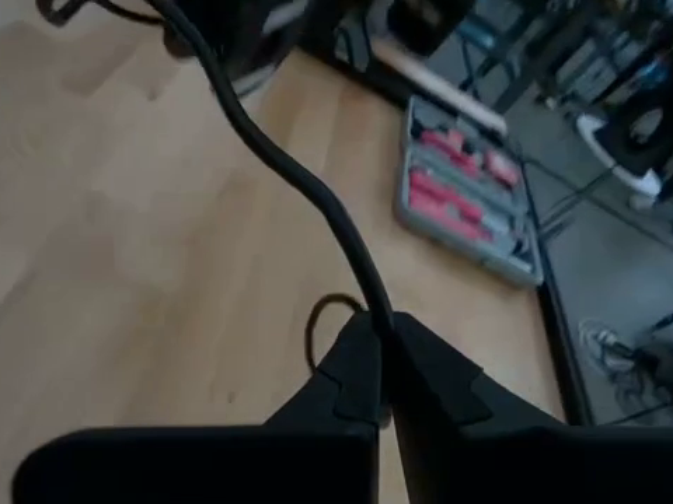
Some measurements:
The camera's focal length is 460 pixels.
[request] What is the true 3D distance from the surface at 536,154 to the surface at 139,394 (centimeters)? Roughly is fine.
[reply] Close to 323 cm.
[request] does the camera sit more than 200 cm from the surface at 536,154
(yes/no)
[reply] Yes
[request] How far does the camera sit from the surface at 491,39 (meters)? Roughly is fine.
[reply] The surface at 491,39 sits about 2.81 m away.
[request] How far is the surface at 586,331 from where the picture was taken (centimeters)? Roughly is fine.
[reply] 211 cm.
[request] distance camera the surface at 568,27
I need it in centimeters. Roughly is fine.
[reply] It's about 242 cm away.
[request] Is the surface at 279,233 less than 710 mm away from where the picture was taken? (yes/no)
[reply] Yes
